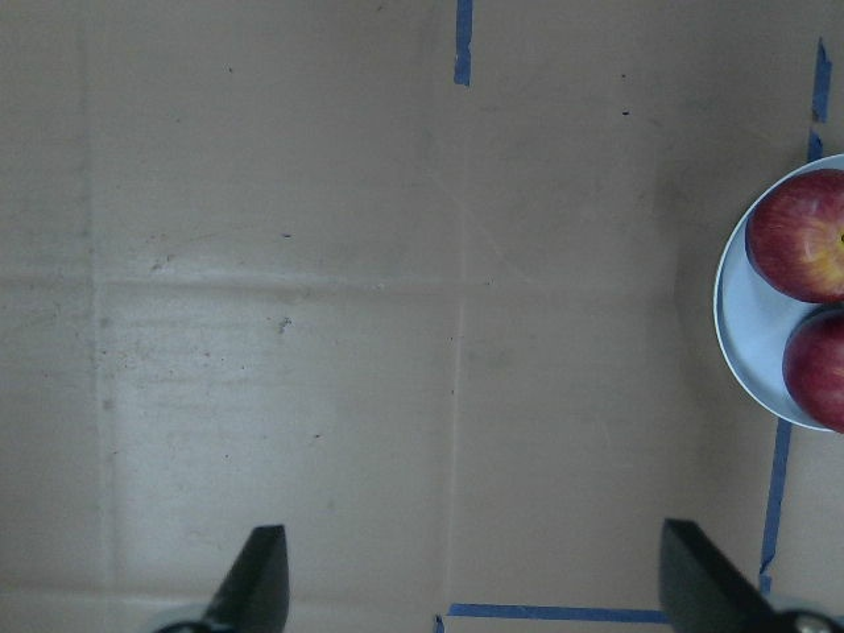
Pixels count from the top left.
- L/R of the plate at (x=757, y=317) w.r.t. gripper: right
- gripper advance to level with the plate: 26 centimeters
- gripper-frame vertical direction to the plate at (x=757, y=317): up
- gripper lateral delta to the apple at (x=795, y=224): right: 20 centimeters
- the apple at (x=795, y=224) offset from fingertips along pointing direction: 20 centimeters
